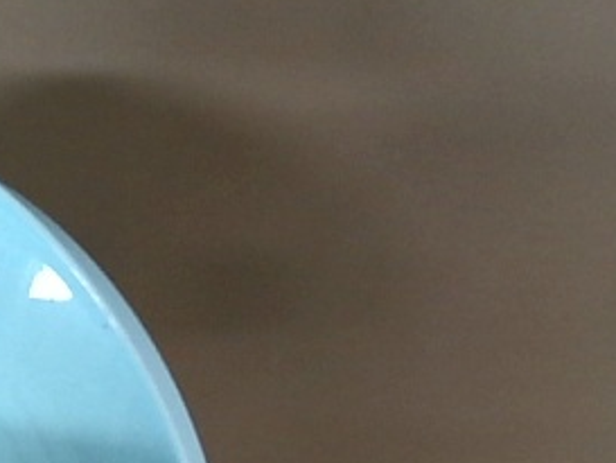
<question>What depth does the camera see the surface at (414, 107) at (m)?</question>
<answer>roughly 0.321 m</answer>
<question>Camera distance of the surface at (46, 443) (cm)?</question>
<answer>roughly 17.3 cm</answer>
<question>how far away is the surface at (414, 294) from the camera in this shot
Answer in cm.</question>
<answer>roughly 34.7 cm</answer>
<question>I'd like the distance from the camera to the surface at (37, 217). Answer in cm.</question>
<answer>roughly 15.1 cm</answer>
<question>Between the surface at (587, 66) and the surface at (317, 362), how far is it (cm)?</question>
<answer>roughly 15.2 cm</answer>
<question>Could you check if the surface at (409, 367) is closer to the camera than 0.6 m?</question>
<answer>yes</answer>
